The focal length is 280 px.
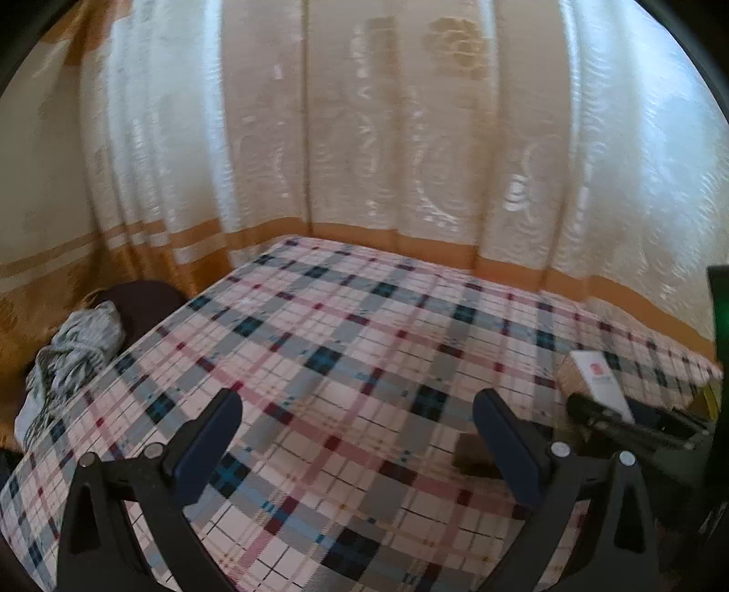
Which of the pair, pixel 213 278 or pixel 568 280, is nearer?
pixel 568 280

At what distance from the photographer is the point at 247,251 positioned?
16.54 inches

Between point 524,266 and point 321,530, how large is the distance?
30.2 centimetres

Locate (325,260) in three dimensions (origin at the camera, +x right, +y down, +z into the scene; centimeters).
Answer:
(-3.8, -6.3, 33.8)

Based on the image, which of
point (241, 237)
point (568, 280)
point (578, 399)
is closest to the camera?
point (578, 399)

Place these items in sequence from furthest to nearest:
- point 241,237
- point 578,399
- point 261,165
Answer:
point 241,237, point 261,165, point 578,399

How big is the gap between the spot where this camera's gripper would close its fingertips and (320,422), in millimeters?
54

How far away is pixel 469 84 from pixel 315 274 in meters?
0.270

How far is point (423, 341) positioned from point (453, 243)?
0.144 meters

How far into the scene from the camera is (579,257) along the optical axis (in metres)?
0.225

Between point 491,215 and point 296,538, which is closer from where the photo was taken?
point 296,538

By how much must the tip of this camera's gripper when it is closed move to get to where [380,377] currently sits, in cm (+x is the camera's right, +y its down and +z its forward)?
(1.7, 1.2, 6.3)

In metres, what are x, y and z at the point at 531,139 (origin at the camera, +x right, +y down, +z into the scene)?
(0.161, -0.159, 0.181)

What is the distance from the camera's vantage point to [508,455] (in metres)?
0.071

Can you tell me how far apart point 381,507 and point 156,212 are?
0.696m

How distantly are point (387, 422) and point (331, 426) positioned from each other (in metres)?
0.035

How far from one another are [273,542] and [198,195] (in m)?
0.505

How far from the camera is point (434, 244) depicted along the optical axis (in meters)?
0.316

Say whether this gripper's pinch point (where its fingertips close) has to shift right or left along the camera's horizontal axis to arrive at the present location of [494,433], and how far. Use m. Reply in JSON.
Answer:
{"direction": "right", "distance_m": 0.048}

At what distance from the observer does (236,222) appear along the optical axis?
1.290 feet

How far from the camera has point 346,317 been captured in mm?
249

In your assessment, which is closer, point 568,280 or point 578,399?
point 578,399

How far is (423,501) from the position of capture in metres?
0.122

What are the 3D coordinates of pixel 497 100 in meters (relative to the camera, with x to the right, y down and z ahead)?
(0.131, -0.196, 0.178)

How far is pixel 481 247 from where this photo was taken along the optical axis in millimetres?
284

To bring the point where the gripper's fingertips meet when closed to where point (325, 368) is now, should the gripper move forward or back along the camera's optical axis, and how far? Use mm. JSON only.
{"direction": "forward", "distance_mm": 71}

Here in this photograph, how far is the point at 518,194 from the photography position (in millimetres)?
227
